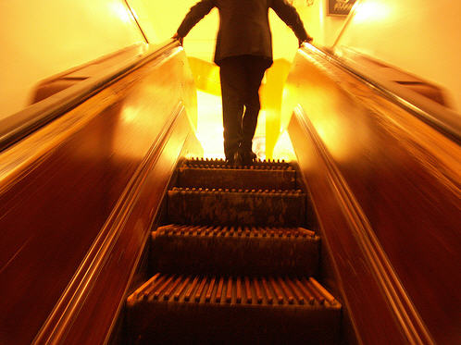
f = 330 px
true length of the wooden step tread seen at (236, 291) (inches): 26
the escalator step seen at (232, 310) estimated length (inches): 25
